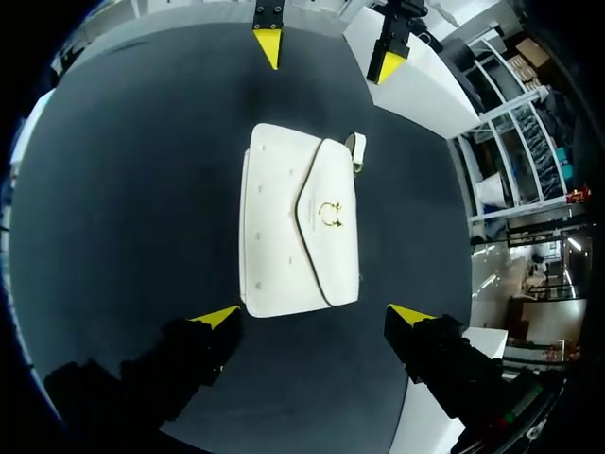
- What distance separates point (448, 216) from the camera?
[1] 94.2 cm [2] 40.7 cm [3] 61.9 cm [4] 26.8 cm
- 2
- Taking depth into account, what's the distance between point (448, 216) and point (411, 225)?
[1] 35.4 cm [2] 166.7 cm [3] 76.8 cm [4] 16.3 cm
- 4
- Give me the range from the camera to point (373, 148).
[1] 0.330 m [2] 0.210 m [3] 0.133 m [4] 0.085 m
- 1
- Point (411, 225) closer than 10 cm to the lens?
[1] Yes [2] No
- 2
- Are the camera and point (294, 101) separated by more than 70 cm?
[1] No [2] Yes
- 1
